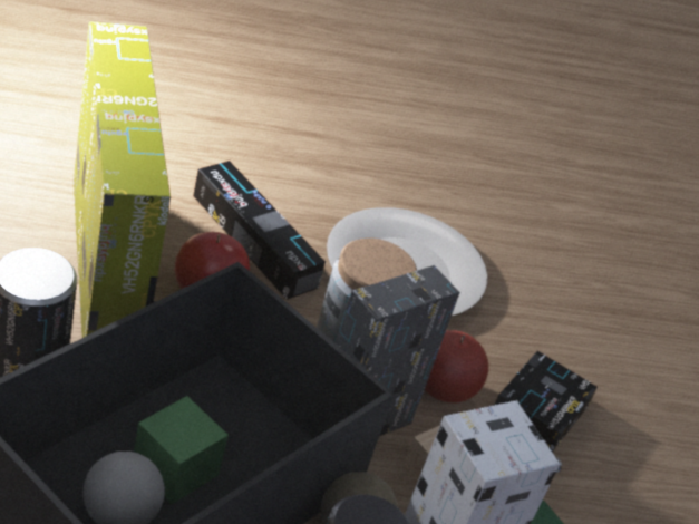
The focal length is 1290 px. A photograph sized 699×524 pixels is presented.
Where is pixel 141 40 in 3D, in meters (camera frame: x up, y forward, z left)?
(0.220, 1.280, 0.207)

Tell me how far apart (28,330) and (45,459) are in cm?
11.4

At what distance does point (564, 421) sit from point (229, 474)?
336 millimetres

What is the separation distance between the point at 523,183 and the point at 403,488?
54.2cm

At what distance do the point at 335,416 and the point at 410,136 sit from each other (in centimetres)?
55.5

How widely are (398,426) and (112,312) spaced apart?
11.54 inches

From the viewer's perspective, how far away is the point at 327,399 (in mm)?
1170

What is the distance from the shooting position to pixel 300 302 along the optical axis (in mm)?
1351

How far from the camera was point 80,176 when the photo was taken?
1.322m

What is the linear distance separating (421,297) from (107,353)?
27.6 cm

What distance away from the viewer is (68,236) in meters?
1.349

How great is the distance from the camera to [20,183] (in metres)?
1.396

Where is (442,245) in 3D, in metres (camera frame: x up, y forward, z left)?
(0.018, 1.462, -0.105)

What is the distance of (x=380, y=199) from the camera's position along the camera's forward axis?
4.978ft

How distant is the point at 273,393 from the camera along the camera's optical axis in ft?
4.012

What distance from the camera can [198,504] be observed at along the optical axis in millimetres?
1123

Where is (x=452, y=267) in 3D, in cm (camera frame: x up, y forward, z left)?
(-0.6, 144.1, -11.4)

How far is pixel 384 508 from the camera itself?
3.313ft
